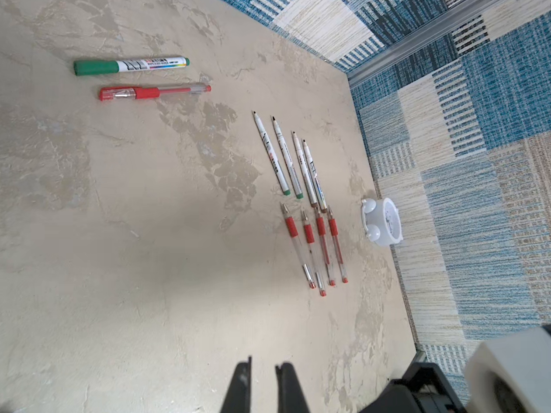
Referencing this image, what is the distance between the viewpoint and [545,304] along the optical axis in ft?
2.07

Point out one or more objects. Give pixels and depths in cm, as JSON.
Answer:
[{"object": "green-capped white marker", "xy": [131, 66], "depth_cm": 31.0}]

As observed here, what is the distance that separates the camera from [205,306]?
320 millimetres

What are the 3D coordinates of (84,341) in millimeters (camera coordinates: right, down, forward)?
(-154, 102, 230)

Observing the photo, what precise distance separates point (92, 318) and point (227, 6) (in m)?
0.47

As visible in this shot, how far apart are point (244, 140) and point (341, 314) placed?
330 millimetres

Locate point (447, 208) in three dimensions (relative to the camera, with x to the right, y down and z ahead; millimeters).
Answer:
(422, 4, 738)

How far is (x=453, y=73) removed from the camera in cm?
72.1

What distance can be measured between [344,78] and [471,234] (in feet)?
1.59

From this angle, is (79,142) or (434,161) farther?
(434,161)

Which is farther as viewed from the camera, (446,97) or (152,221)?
(446,97)

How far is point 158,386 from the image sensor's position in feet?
0.86

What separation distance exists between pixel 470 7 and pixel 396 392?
2.705 ft

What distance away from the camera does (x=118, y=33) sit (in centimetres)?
31.8

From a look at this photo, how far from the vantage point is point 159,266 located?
11.46 inches

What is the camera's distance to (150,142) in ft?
1.04

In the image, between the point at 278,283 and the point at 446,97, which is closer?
the point at 278,283

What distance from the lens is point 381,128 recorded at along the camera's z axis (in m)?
0.83
